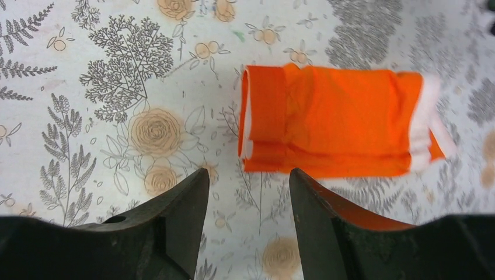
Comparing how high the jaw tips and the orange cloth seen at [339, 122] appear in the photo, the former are lower.
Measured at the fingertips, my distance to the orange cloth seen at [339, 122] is 13.1 centimeters.
